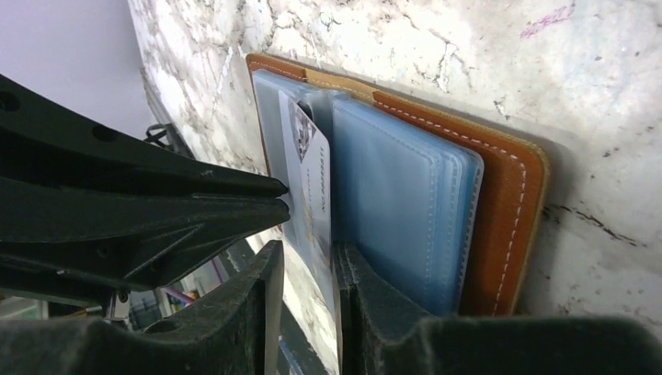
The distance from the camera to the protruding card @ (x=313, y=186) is 15.0 centimetres.
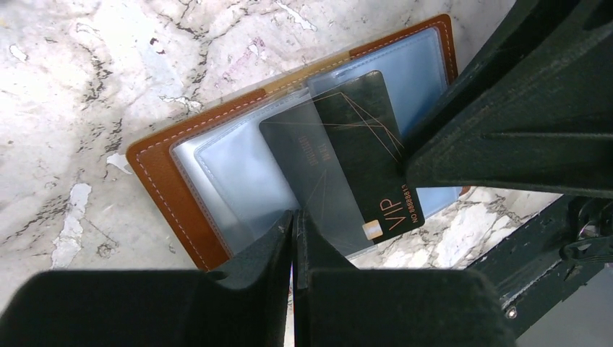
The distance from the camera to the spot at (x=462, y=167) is 12.8 centimetres.
